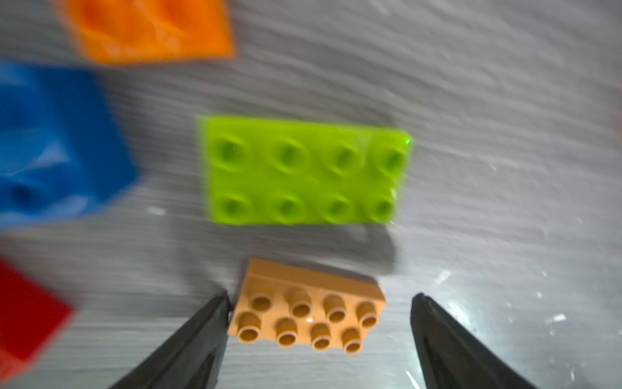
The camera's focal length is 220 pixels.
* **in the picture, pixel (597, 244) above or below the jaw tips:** Above
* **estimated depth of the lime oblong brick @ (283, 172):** 0.064m
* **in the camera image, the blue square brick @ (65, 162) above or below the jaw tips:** Above
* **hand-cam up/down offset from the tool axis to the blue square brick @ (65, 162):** Up by 0.071m
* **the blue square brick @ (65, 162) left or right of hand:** Left
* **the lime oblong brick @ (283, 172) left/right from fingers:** Left by 0.010m
